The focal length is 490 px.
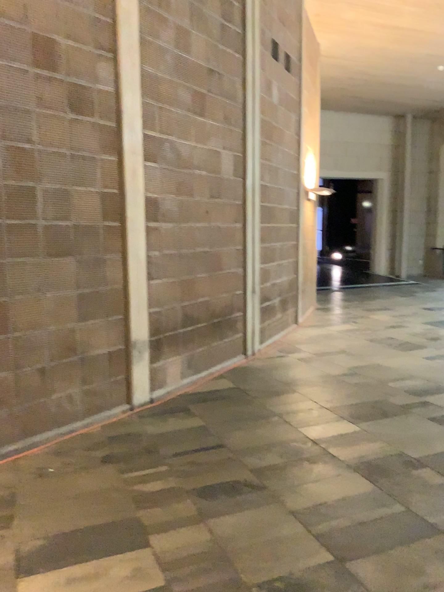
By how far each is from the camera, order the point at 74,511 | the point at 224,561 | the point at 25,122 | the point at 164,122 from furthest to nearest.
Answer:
the point at 164,122 > the point at 25,122 > the point at 74,511 > the point at 224,561

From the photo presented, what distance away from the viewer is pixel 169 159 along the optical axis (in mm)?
4410

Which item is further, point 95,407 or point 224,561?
point 95,407

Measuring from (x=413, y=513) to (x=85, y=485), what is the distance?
1.85 m

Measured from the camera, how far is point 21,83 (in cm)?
321

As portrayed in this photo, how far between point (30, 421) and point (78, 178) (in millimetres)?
1774

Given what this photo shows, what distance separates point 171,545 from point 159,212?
110 inches

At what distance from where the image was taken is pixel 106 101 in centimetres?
377

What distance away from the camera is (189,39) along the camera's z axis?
455 centimetres

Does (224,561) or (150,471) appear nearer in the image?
(224,561)

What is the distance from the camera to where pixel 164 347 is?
4.52 m

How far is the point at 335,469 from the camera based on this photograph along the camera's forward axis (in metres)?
3.08

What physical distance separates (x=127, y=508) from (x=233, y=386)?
224 centimetres

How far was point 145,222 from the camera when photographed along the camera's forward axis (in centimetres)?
420

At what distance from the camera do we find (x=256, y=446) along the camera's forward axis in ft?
11.3

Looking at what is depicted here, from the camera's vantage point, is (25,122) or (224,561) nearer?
(224,561)

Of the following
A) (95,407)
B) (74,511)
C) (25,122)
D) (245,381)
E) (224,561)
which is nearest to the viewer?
(224,561)

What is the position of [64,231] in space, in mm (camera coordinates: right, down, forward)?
(-1144, -456, 3564)

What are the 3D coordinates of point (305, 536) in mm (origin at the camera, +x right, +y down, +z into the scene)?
(406, 1194, 2428)

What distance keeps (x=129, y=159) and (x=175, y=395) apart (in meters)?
2.12

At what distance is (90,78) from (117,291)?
162 cm

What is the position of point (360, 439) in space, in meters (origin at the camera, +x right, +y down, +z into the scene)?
(0.98, 1.03, 3.51)

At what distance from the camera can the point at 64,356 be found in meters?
3.65
